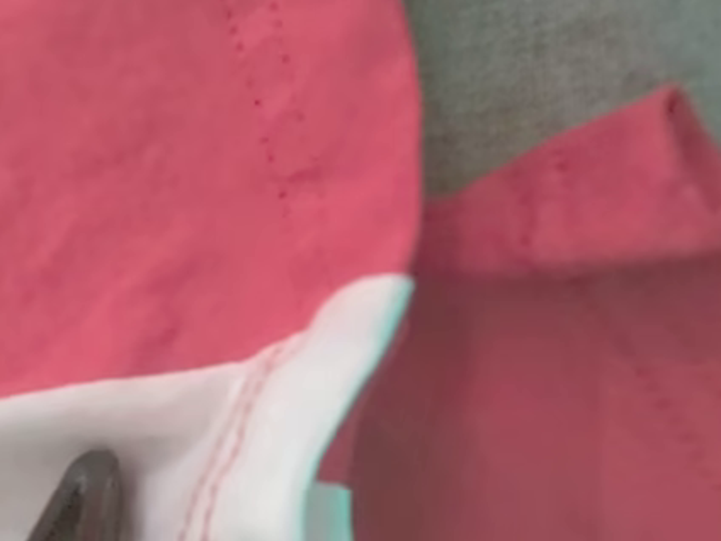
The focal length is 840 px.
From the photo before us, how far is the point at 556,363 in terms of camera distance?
104 millimetres

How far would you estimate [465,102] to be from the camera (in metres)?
0.118

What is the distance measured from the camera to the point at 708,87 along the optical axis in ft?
0.362

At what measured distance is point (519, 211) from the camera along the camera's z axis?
0.107m

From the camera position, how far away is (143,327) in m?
0.100

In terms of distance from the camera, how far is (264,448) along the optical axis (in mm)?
78

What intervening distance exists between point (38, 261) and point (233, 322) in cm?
2.8

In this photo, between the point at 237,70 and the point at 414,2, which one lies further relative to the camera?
the point at 414,2

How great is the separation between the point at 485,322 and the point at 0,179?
0.064 metres

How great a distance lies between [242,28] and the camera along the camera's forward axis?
0.326 feet

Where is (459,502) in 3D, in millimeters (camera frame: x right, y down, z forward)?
(12, 28, 105)

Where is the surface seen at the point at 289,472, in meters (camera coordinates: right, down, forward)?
(-0.006, 0.018, 0.074)

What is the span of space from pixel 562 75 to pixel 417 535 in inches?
2.34

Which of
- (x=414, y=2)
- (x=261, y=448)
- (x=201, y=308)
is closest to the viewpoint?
(x=261, y=448)

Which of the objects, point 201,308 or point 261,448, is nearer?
point 261,448

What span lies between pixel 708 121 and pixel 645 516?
0.150 ft

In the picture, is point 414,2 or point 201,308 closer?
point 201,308

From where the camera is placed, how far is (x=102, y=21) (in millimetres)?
102

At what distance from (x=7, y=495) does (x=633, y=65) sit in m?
0.092

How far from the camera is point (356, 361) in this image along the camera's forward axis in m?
0.082

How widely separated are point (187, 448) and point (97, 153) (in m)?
0.040

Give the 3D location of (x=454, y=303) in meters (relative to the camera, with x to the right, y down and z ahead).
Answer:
(0.011, 0.004, 0.108)

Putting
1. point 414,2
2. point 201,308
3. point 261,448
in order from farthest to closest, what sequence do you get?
point 414,2 → point 201,308 → point 261,448
